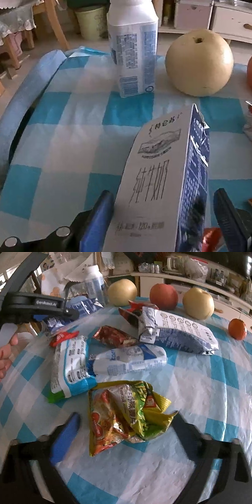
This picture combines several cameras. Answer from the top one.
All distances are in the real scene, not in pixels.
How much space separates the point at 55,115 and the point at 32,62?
1.236m

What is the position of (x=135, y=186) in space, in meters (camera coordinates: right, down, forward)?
(0.005, 0.038, 0.119)

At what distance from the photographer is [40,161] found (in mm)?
193

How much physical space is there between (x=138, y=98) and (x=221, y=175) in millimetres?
129

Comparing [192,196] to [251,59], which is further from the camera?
[251,59]

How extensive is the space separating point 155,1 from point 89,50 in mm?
855

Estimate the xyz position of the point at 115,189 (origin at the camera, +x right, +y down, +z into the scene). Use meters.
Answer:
(-0.010, 0.056, 0.165)

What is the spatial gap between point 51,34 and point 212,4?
126.0cm

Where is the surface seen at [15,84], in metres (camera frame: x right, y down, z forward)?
(-0.728, -0.281, 1.093)

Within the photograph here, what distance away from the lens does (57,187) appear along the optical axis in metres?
0.172

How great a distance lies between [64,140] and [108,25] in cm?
12.7

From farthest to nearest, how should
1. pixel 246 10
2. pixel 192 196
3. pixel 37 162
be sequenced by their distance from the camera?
pixel 246 10 > pixel 37 162 > pixel 192 196

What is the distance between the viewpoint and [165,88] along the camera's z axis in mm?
237

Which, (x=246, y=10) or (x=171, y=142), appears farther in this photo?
(x=246, y=10)

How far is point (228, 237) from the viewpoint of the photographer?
72 mm

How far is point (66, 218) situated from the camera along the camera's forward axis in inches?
6.01

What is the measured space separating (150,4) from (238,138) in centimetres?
16.6

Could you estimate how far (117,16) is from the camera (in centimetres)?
15.9

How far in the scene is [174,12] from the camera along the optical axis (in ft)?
3.329

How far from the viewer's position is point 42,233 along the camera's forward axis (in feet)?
0.477

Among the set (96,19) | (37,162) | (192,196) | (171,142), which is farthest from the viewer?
(96,19)

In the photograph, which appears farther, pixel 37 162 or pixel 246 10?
pixel 246 10

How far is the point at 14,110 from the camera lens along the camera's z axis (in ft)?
0.758
